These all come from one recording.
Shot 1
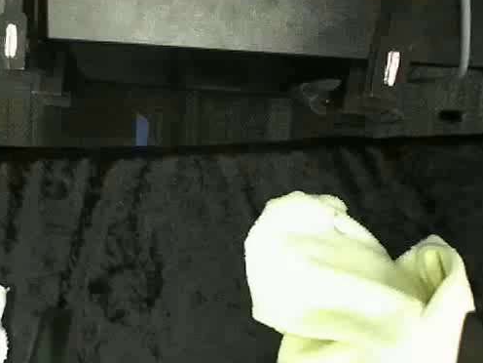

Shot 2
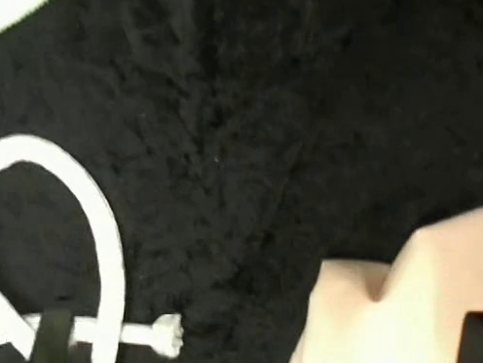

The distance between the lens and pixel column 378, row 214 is 37.8 centimetres.
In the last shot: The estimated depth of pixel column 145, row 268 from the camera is 38.7 centimetres.
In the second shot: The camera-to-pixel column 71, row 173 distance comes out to 37.5 centimetres.
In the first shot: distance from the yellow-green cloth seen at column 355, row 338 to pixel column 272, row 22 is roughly 20.7 centimetres
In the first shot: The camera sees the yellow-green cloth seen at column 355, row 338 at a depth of 44.3 centimetres.
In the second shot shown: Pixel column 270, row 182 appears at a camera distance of 37.7 centimetres.
